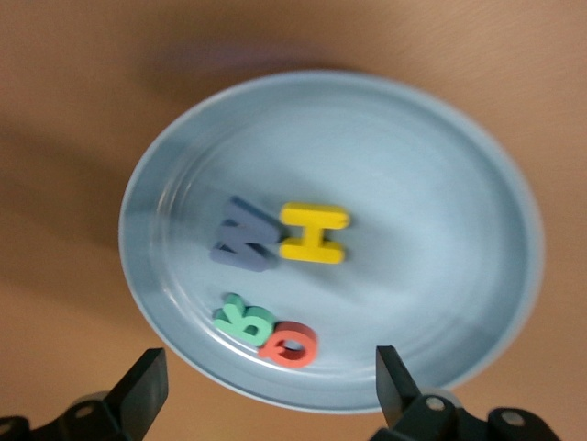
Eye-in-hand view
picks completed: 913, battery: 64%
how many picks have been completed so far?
913 picks

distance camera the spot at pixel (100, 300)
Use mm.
230

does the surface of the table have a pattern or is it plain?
plain, no pattern

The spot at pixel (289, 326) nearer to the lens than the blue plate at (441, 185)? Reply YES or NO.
NO

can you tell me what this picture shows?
a round plate on a tan surface with four colourful letter shapes on it, and dark gripper fingers at the bottom edge.

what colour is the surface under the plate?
tan or orange-brown

